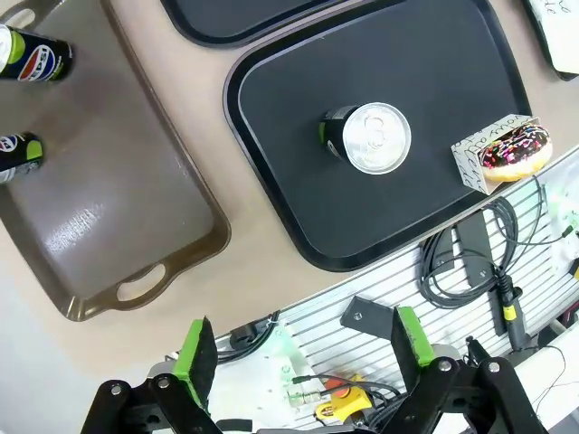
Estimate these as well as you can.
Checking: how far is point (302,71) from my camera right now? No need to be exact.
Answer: Its depth is about 31 cm.
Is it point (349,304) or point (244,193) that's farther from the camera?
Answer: My answer is point (349,304).
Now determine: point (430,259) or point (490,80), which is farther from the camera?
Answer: point (430,259)
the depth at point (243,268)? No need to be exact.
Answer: Somewhere near 38 cm.
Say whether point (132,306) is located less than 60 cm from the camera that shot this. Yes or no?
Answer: yes
